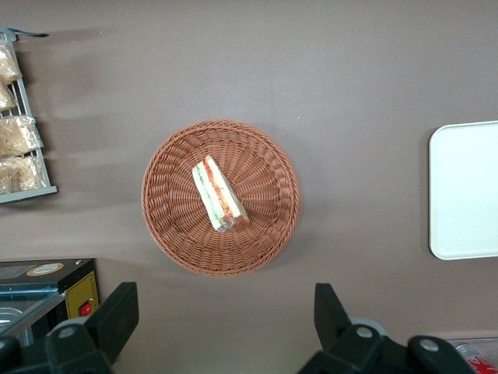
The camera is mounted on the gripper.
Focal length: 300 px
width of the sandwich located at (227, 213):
0.054 m
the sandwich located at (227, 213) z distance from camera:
0.487 m
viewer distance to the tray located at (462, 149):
0.576 m
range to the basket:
0.589 m
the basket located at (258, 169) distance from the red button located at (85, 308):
0.438 m
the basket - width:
0.291 m
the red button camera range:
0.594 m
